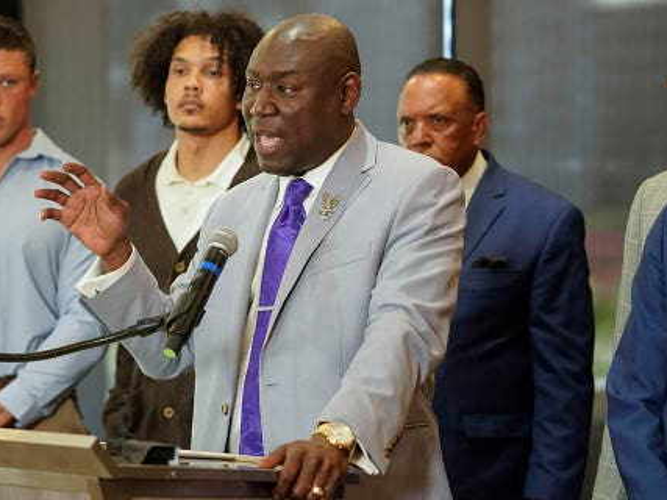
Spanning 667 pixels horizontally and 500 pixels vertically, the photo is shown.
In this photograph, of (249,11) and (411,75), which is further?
(249,11)

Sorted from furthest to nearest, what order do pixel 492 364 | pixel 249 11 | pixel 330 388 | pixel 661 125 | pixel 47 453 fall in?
pixel 249 11, pixel 661 125, pixel 492 364, pixel 330 388, pixel 47 453

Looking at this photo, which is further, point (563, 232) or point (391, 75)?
point (391, 75)

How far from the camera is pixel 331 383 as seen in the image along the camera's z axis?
5963 millimetres

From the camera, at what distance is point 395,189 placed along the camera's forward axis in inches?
241

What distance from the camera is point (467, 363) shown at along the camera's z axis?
863cm

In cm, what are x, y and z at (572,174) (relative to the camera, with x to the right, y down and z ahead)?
(89, -28, 1119)

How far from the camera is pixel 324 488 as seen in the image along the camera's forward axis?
5.01 meters

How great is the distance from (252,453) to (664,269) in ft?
3.30

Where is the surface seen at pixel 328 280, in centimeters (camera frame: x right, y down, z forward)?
(-1, 6, 600)

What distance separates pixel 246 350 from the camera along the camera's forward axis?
20.3ft

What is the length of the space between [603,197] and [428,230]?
506cm

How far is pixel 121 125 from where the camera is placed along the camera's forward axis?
13.4 metres

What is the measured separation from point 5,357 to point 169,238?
11.7 ft

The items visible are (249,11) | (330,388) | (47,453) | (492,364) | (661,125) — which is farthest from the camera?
(249,11)

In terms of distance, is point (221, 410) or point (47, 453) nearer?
point (47, 453)

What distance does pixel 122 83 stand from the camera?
13.4 metres

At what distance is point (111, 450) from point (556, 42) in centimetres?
653

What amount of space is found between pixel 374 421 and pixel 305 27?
1185 millimetres

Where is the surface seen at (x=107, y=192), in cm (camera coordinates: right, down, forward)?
(-46, -12, 606)

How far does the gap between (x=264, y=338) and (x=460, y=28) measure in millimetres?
5818

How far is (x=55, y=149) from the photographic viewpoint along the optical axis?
980 centimetres

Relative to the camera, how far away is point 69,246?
947cm
